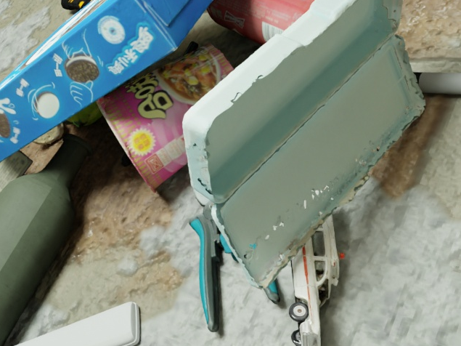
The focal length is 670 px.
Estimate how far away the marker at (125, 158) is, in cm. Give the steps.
Edge pixels: (193, 41), (122, 166)
True size across the view ~ 14.0 cm
Apparent size = sqrt((193 - 122)**2 + (166 - 41)**2) = 144 px
Depth = focal length * true size / apparent size = 670 * 14.0 / 144 = 65.1 cm
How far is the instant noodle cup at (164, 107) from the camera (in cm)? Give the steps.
Edge pixels: (117, 140), (232, 68)
True size across the view ~ 11.6 cm
Apparent size = sqrt((232 - 117)**2 + (140 - 68)**2) = 136 px
Depth = focal length * true size / apparent size = 670 * 11.6 / 136 = 57.1 cm
